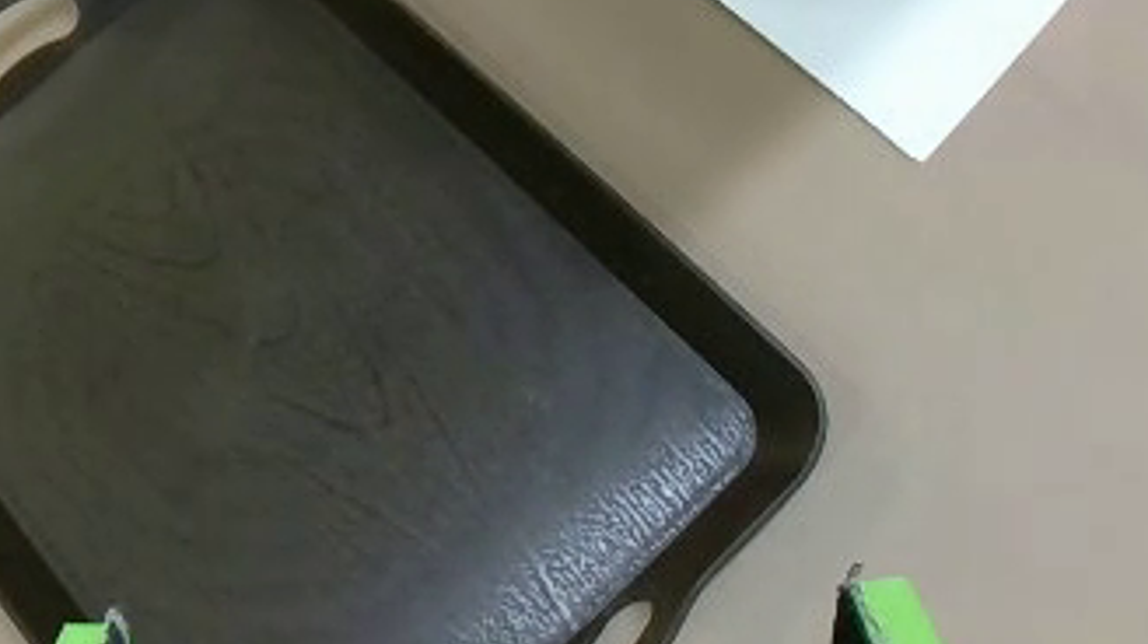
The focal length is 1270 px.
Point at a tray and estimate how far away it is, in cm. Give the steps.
Pixel: (313, 393)
Endpoints: (22, 629), (530, 122)
Size in the image = sqrt((530 - 22)^2 + (629 - 122)^2) = 718 px
Real size ≈ 29.1 cm
Depth = focal length * real size / size in the image = 1270 * 29.1 / 718 = 51.5 cm
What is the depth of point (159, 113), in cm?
56.6
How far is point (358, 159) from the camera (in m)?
0.543
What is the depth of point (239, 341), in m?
0.521
